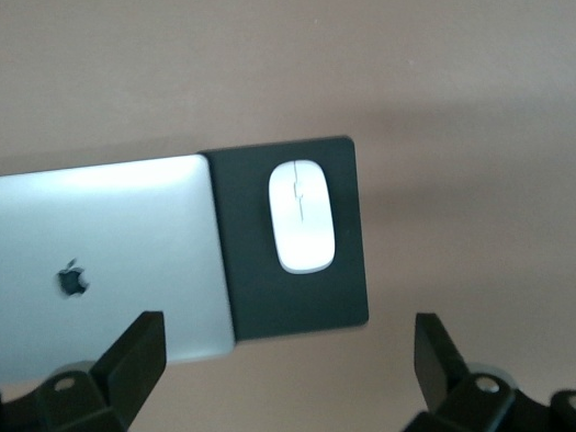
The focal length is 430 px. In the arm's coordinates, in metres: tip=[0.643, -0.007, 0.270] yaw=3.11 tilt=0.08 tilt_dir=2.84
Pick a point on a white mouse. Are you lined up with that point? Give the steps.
White mouse: at (298, 196)
Where the gripper would land: (286, 208)
Offset right in the picture ≈ 0.012 m
Offset up in the picture ≈ 0.011 m
Picture right, in the arm's axes = (cos(yaw), sin(yaw)) = (cos(3.11), sin(3.11)) = (-1.000, 0.032)
Picture up, in the arm's axes = (-sin(yaw), cos(yaw)) = (-0.032, -1.000)
Move = offset right * picture right + offset up * picture up = 0.012 * (-1.000, 0.032) + 0.011 * (-0.032, -1.000) = (-0.012, -0.011) m
New position = tip + move = (0.643, -0.007) + (-0.012, -0.011) = (0.631, -0.018) m
Length of the move = sqrt((-0.012)^2 + (-0.011)^2) = 0.016 m
Lined up (within 0.02 m)? 0.016 < 0.02, so yes
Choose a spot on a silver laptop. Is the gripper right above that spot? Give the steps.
Silver laptop: at (72, 251)
Where the gripper would land: (286, 208)
Offset right in the picture ≈ -0.211 m
Offset up in the picture ≈ -0.036 m
Picture right, in the arm's axes = (cos(yaw), sin(yaw)) = (cos(3.11), sin(3.11)) = (-1.000, 0.032)
Picture up, in the arm's axes = (-sin(yaw), cos(yaw)) = (-0.032, -1.000)
Move = offset right * picture right + offset up * picture up = -0.211 * (-1.000, 0.032) + (-0.036) * (-0.032, -1.000) = (0.212, 0.029) m
New position = tip + move = (0.643, -0.007) + (0.212, 0.029) = (0.855, 0.022) m
Length of the move = sqrt(0.212^2 + 0.029^2) = 0.214 m
Lined up (within 0.02 m)? 0.214 >= 0.02, so no
